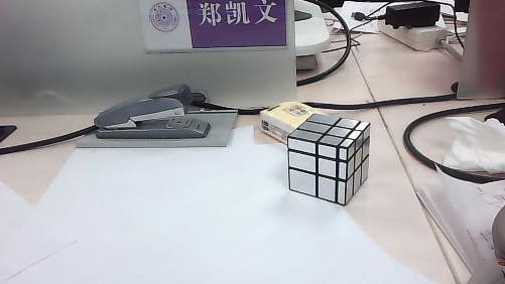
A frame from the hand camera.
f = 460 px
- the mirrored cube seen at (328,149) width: 76 millimeters.
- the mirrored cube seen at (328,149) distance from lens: 388 millimeters.
